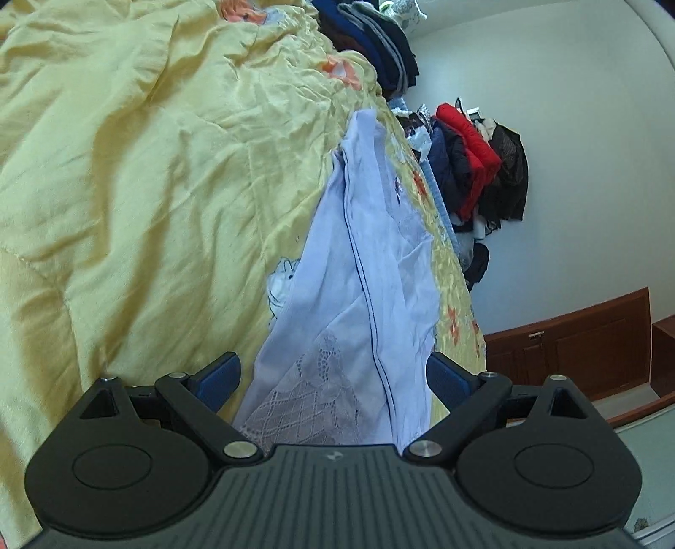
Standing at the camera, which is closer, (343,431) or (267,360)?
(267,360)

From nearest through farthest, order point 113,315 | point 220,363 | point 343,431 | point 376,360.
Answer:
point 113,315
point 220,363
point 343,431
point 376,360

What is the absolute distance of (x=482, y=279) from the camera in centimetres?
231.3

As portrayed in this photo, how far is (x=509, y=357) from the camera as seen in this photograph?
7.608 feet

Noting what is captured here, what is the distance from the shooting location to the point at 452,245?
38.51 inches

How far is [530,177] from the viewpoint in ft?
6.53

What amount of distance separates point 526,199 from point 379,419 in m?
2.42

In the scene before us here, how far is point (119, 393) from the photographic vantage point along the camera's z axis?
7.5 cm

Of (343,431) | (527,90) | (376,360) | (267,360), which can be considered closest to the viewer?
(267,360)

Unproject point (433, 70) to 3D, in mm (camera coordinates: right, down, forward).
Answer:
(864, -1811, 2184)

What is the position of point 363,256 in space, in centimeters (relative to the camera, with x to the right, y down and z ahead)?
(2.8, -2.3, 30.1)

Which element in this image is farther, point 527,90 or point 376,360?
point 527,90

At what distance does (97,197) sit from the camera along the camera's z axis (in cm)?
9.3

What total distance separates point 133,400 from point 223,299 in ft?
0.25

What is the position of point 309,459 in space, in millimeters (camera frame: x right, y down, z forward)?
(-5, 36, 56)

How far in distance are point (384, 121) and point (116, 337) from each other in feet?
1.89

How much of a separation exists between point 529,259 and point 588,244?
541 millimetres

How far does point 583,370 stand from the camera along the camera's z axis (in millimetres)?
2019

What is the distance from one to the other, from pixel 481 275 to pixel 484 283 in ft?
0.61

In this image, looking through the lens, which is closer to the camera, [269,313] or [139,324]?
[139,324]

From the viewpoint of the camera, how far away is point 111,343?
0.294 ft

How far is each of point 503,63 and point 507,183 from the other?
127.6 cm

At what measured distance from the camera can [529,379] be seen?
2.26 m
